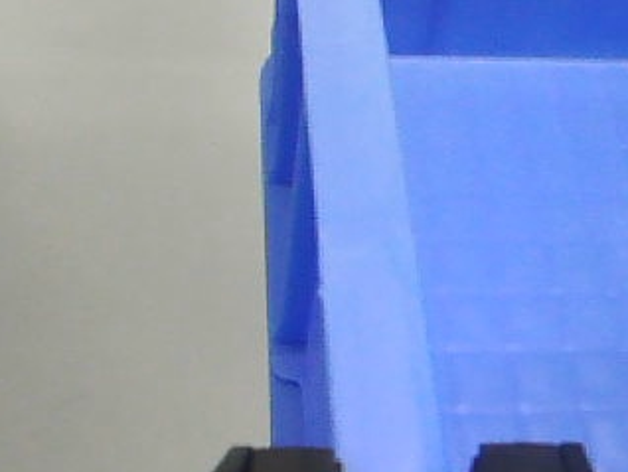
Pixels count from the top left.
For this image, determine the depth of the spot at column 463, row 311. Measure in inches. 13 in from the camera.
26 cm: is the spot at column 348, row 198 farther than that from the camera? No
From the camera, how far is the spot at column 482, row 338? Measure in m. Around 0.33 m.
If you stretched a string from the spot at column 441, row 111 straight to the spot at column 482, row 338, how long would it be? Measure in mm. Estimated: 102 mm.
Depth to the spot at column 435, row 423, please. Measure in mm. The camera is 118 mm from the spot at column 435, row 423.
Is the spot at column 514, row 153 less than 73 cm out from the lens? Yes
